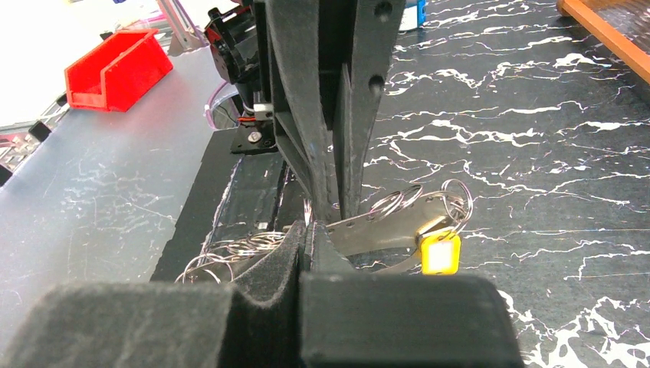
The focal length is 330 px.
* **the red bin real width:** 0.195 m
